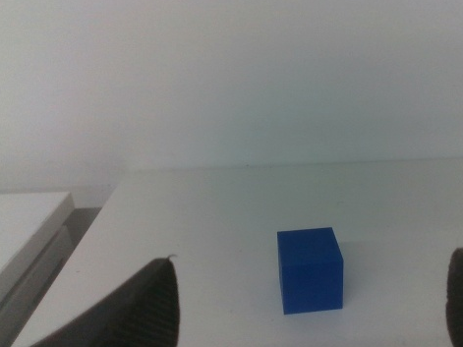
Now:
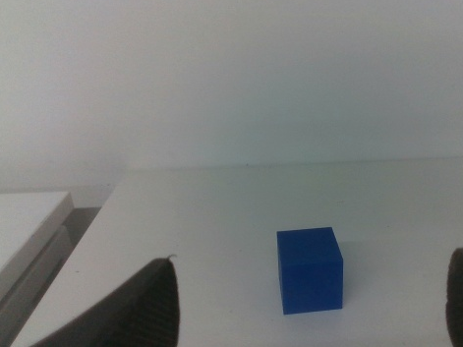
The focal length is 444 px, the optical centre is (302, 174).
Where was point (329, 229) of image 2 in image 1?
[330, 229]
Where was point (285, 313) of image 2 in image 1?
[285, 313]
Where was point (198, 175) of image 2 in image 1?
[198, 176]
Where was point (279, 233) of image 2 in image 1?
[280, 233]
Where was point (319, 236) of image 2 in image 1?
[320, 236]
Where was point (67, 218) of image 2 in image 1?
[67, 218]
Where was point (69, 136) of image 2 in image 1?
[70, 136]
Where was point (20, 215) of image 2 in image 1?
[21, 215]
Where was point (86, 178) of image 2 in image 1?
[86, 178]
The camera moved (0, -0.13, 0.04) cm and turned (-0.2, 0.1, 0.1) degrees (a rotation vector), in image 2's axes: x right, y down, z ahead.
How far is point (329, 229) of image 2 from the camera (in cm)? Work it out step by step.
In image 1: (330, 229)
Lens distortion: small
Corrected for the turn = (330, 229) rotated by (0.2, -0.1, -0.1) degrees = (329, 227)
Shift in y = 227 - 229 = -2 px, too small to triangulate
Estimated depth ≈ 39.3 cm
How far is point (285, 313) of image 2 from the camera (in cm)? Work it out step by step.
In image 1: (285, 313)
Lens distortion: small
Corrected for the turn = (285, 313) rotated by (0.2, -0.1, -0.1) degrees = (284, 311)
Shift in y = 311 - 313 = -2 px, too small to triangulate
Estimated depth ≈ 37.3 cm
